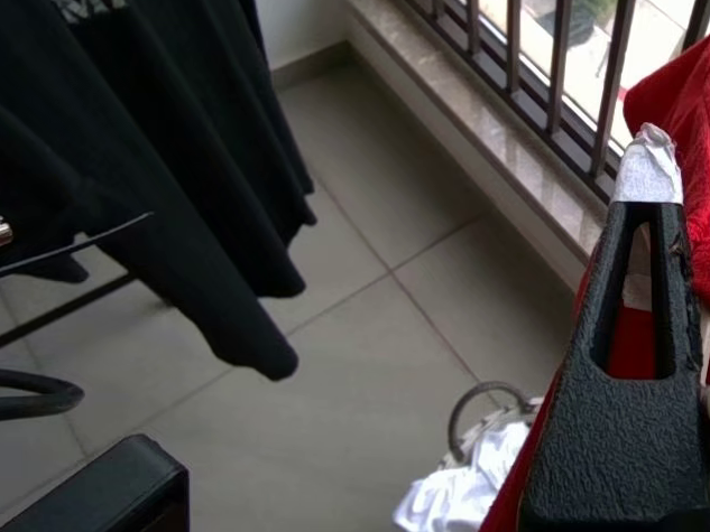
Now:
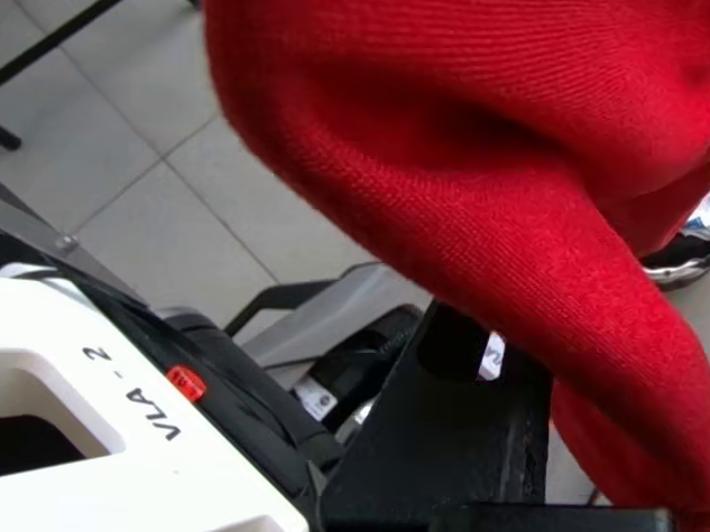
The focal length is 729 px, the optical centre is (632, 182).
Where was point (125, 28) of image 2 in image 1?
[92, 316]
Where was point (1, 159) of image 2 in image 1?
out of view
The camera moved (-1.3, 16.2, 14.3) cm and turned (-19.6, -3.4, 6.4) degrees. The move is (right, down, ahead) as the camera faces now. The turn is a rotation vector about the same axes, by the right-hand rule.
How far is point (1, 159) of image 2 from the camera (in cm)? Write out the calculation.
Same point in image 1: out of view, so can't triangulate
Estimated depth ≈ 128.6 cm
